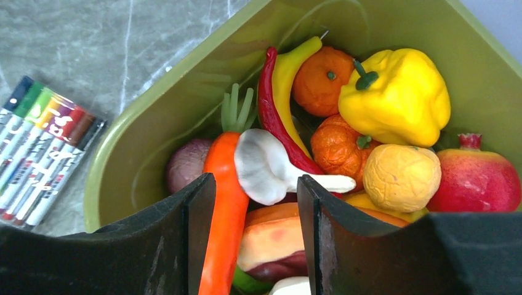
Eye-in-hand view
the orange carrot at [224, 203] depth value	18.9cm
the pomegranate at [476, 178] side-to-side offset from the jaws	Right 17.1cm
the yellow pepper at [394, 98] horizontal side vs hand	Right
gripper approach distance the pomegranate at [476, 178]	3.3cm
nearer jaws the red chilli at [274, 117] vs the white mushroom at [265, 166]	The white mushroom
the orange carrot at [224, 203] offset left or right of the fingertips	Left 2.3cm
the yellow pepper at [394, 98] approach-axis distance ahead of gripper	7.6cm
